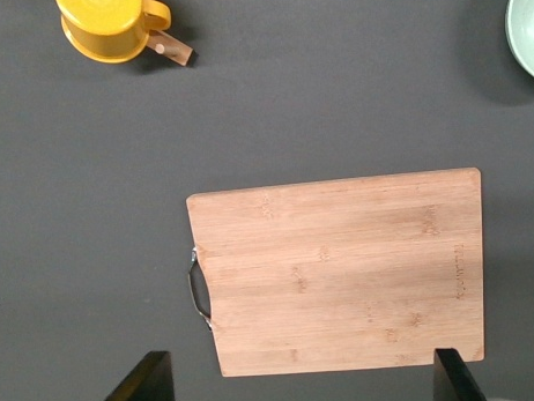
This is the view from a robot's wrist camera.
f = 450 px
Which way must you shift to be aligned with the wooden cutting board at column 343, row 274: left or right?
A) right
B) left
A
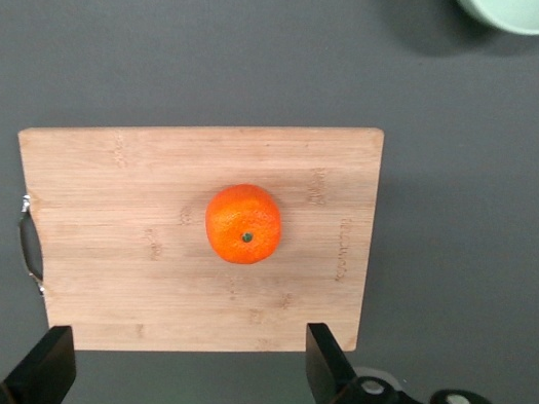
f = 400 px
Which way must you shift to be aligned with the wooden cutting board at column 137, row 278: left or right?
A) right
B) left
B
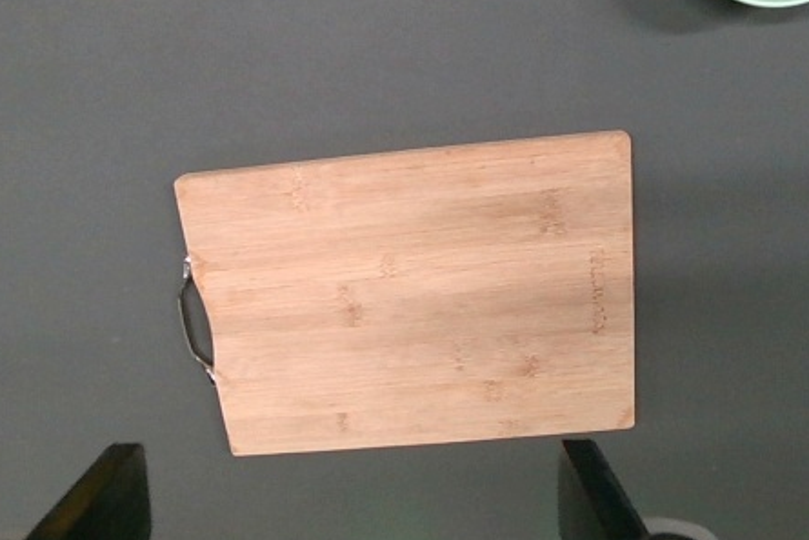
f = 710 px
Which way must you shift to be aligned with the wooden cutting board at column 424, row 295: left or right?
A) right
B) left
A
